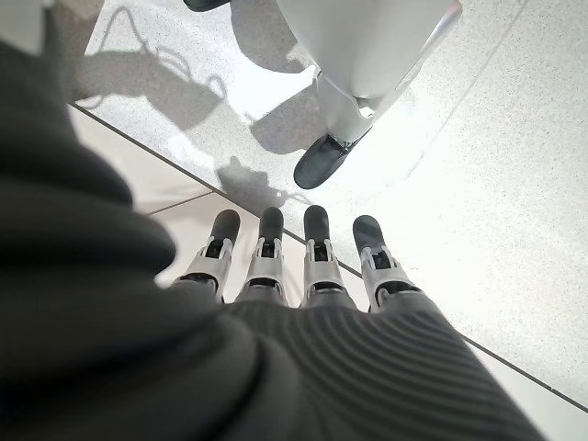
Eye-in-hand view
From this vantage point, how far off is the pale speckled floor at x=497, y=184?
About 52.7 centimetres.
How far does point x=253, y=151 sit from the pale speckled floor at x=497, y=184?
About 44.6 centimetres.
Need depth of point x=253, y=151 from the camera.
About 56.1 centimetres.
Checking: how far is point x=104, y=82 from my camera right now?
About 58.3 centimetres.
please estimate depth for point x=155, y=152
About 57.3 centimetres.
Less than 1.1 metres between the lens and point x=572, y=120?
Yes.
